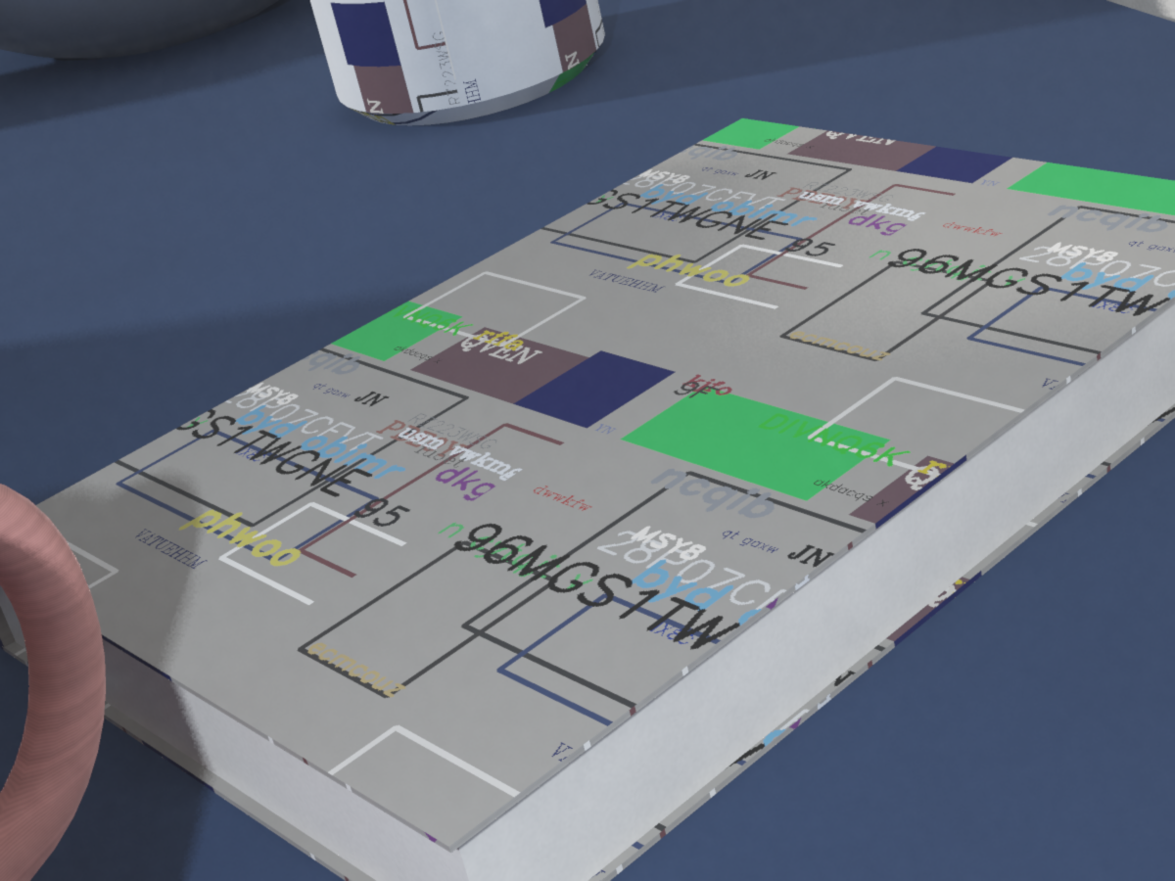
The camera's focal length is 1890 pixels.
camera-to-spot at column 64, row 576 distance: 24.3 cm.
sensor-to-spot at column 614, row 804 distance: 24.4 cm.
depth to the spot at column 596, row 360: 32.9 cm.
deeper of the spot at column 485, row 241 and the spot at column 386, row 413: The spot at column 485, row 241.
camera proximity the spot at column 1034, row 373 vs the spot at column 778, row 596: The spot at column 778, row 596.
